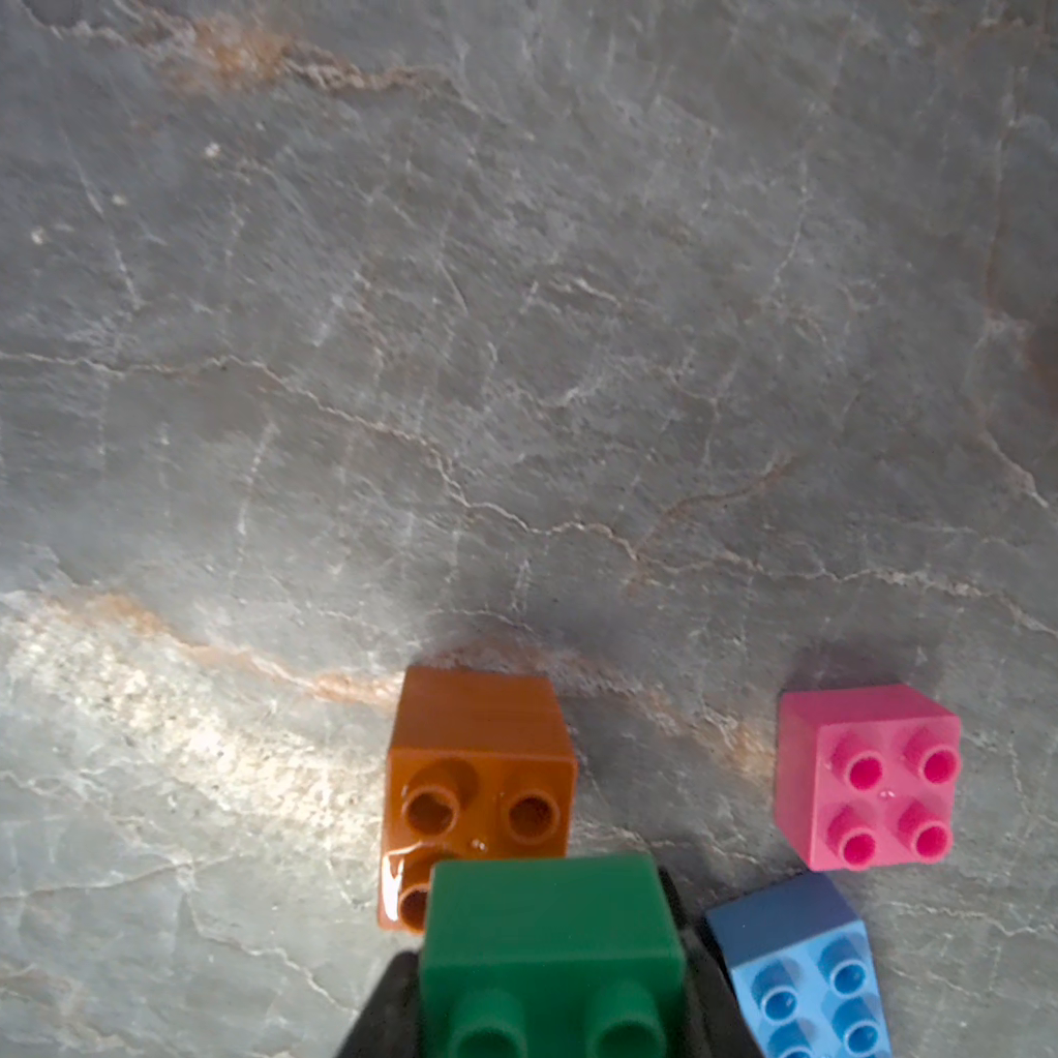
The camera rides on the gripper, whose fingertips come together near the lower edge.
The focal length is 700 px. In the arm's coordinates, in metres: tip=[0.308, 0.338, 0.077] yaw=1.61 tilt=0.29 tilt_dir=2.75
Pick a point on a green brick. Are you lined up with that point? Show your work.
Green brick: at (551, 971)
Where the gripper would land: (545, 999)
Gap right in the image ≈ 0.000 m
Gap up in the image ≈ 0.013 m
Image right, in the arm's axes = (cos(yaw), sin(yaw)) = (cos(1.61), sin(1.61)) = (-0.039, 0.999)
Image up, in the arm's axes = (-sin(yaw), cos(yaw)) = (-0.999, -0.039)
Move = gap right * image right + gap up * image up = 0.000 * (-0.039, 0.999) + 0.013 * (-0.999, -0.039) = (-0.013, -0.001) m
Target = tip + move = (0.308, 0.338) + (-0.013, -0.001) = (0.295, 0.337) m
Distance to move = sqrt((-0.013)^2 + (-0.001)^2) = 0.013 m
Lined up (within 0.02 m)? 0.013 < 0.02, so yes
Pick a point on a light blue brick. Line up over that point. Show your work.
Light blue brick: at (786, 933)
Where the gripper would land: (545, 999)
Gap right in the image ≈ 0.062 m
Gap up in the image ≈ -0.030 m, ignoring height (the point only appears above the landing spot because of the viewpoint)
Image right, in the arm's axes = (cos(yaw), sin(yaw)) = (cos(1.61), sin(1.61)) = (-0.039, 0.999)
Image up, in the arm's axes = (-sin(yaw), cos(yaw)) = (-0.999, -0.039)
Move = gap right * image right + gap up * image up = 0.062 * (-0.039, 0.999) + (-0.030) * (-0.999, -0.039) = (0.028, 0.063) m
Target = tip + move = (0.308, 0.338) + (0.028, 0.063) = (0.336, 0.401) m
Distance to move = sqrt(0.028^2 + 0.063^2) = 0.069 m
Already lined up (within 0.02 m)? 0.069 >= 0.02, so no
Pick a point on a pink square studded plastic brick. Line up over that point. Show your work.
Pink square studded plastic brick: at (869, 747)
Where the gripper would land: (545, 999)
Gap right in the image ≈ 0.072 m
Gap up in the image ≈ 0.014 m
Image right, in the arm's axes = (cos(yaw), sin(yaw)) = (cos(1.61), sin(1.61)) = (-0.039, 0.999)
Image up, in the arm's axes = (-sin(yaw), cos(yaw)) = (-0.999, -0.039)
Move = gap right * image right + gap up * image up = 0.072 * (-0.039, 0.999) + 0.014 * (-0.999, -0.039) = (-0.017, 0.071) m
Target = tip + move = (0.308, 0.338) + (-0.017, 0.071) = (0.291, 0.409) m
Distance to move = sqrt((-0.017)^2 + 0.071^2) = 0.073 m
Already lined up (within 0.02 m)? 0.073 >= 0.02, so no
